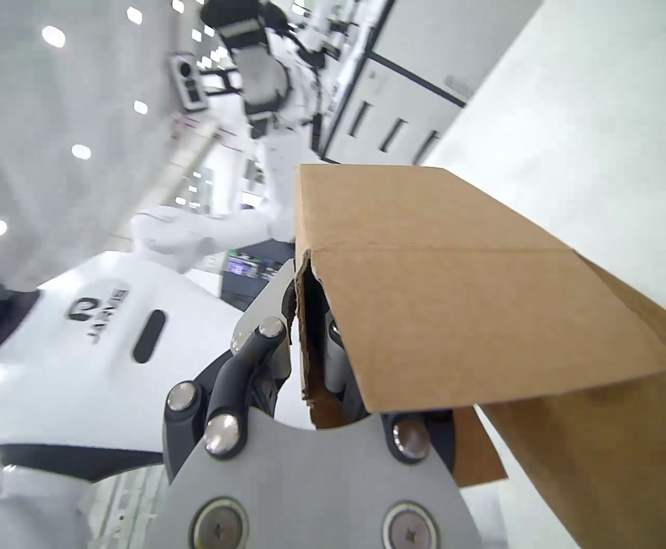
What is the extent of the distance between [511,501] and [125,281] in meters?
0.57

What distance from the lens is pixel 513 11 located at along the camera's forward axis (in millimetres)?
572

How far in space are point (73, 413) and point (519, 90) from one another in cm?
78.6

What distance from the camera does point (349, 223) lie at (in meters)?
0.11

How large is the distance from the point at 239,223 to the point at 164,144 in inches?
256.47

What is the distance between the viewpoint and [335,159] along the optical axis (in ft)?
3.22

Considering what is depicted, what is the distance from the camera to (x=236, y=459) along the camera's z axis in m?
0.06

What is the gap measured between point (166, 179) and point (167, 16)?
3.13m

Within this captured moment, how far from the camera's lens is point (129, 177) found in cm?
479.2

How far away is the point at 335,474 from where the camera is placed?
0.173ft

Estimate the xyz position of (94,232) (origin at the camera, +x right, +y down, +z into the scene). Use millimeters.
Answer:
(-4140, -583, 4324)

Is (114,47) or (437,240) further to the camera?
(114,47)

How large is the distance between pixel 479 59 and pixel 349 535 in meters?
1.00

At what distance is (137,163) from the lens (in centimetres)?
486.7

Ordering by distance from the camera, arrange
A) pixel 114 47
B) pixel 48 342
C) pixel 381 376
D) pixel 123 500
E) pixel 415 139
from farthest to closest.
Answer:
pixel 114 47
pixel 123 500
pixel 415 139
pixel 48 342
pixel 381 376

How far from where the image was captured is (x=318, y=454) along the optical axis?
0.183ft

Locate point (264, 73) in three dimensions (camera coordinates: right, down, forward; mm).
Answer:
(-72, -226, 285)

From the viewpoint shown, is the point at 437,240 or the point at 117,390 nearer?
the point at 437,240

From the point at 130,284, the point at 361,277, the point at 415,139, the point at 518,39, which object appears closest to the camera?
the point at 361,277

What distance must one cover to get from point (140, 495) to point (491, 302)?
5.27m

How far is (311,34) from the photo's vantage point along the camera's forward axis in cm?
154.5

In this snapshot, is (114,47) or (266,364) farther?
(114,47)

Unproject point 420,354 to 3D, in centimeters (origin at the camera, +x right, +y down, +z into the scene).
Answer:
(2.6, 2.5, 6.8)
